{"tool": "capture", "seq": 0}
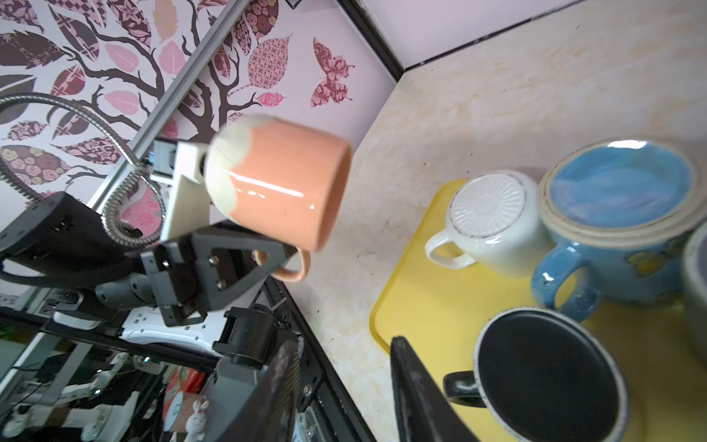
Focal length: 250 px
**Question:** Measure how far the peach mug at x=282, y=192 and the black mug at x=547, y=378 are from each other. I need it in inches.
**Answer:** The 3D distance between the peach mug at x=282, y=192 and the black mug at x=547, y=378 comes to 8.0 inches.

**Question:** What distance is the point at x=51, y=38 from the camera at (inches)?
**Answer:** Looking through the camera, the point at x=51, y=38 is about 18.9 inches away.

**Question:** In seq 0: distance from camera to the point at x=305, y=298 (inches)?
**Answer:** Relative to the camera, the point at x=305, y=298 sits at a depth of 22.3 inches.

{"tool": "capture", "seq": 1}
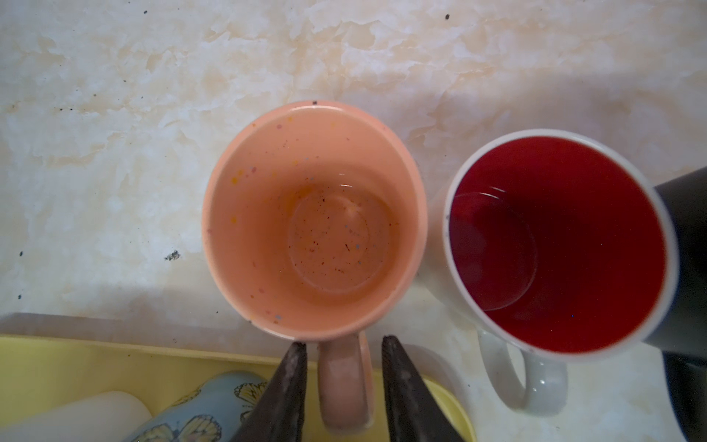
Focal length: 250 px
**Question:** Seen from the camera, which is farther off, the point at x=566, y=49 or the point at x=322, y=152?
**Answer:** Of the two, the point at x=566, y=49 and the point at x=322, y=152, the farther is the point at x=566, y=49.

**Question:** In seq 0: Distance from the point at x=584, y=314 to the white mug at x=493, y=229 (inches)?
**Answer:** The straight-line distance between the white mug at x=493, y=229 and the point at x=584, y=314 is 3.8 inches.

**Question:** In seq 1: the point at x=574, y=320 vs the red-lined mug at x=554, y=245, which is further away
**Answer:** Looking at the point at x=574, y=320 and the red-lined mug at x=554, y=245, the one further back is the red-lined mug at x=554, y=245.

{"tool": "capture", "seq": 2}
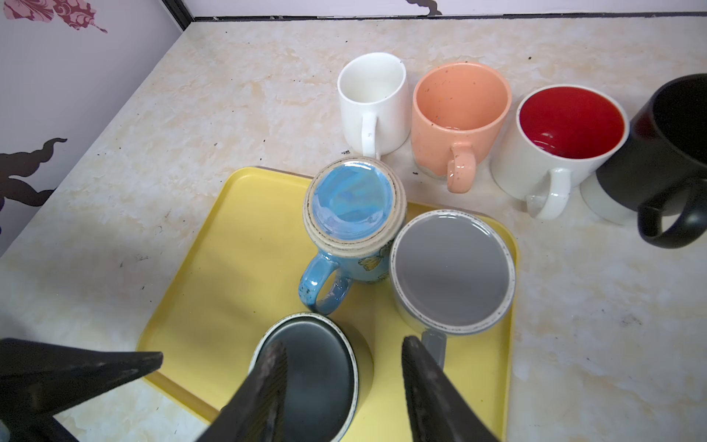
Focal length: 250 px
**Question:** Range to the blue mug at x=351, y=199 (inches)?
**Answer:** From where the picture was taken, the blue mug at x=351, y=199 is about 7.7 inches away.

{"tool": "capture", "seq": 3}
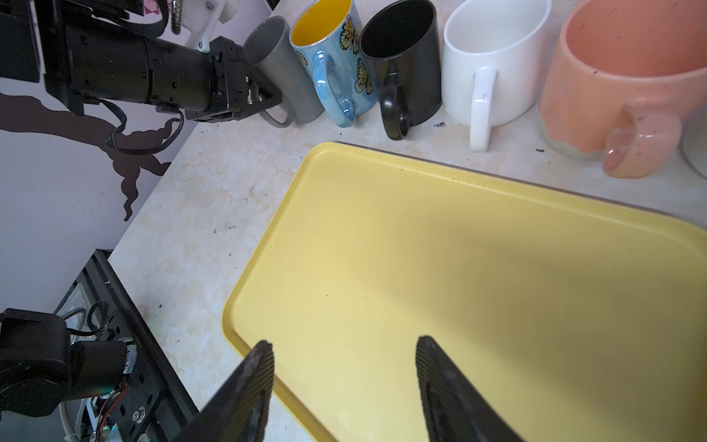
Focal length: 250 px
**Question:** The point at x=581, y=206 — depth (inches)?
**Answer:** From the lens, the point at x=581, y=206 is about 8.0 inches away.

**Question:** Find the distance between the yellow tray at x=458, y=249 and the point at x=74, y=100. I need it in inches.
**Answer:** The distance of the yellow tray at x=458, y=249 from the point at x=74, y=100 is about 13.7 inches.

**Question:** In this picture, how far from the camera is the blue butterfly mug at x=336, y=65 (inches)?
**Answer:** The depth of the blue butterfly mug at x=336, y=65 is 11.3 inches.

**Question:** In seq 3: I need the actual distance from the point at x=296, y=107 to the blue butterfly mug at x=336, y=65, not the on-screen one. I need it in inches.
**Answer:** The real-world distance between the point at x=296, y=107 and the blue butterfly mug at x=336, y=65 is approximately 4.2 inches.

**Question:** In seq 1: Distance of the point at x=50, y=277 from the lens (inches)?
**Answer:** The point at x=50, y=277 appears at a camera distance of 8.1 inches.

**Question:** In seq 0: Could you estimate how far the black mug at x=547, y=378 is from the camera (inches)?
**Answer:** The black mug at x=547, y=378 is at a depth of 6.2 inches.

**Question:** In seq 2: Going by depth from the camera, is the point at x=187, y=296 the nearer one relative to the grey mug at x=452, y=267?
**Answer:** no

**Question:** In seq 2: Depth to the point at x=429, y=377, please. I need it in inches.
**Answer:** The point at x=429, y=377 is at a depth of 2.8 inches.

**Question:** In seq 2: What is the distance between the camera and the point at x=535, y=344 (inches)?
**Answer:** The z-distance from the camera to the point at x=535, y=344 is 8.9 inches.

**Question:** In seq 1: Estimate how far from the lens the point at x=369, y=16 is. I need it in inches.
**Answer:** The range from the camera to the point at x=369, y=16 is 8.9 inches.

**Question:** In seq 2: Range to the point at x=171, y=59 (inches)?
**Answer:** The image puts the point at x=171, y=59 at a depth of 22.8 inches.

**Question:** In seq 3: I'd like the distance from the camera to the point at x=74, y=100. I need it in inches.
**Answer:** Measured from the camera, the point at x=74, y=100 is 7.8 inches away.

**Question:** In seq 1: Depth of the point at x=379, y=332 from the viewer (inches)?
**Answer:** The camera sees the point at x=379, y=332 at a depth of 6.7 inches.

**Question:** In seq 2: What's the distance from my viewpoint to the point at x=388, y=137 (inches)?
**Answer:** The range from the camera to the point at x=388, y=137 is 12.2 inches.

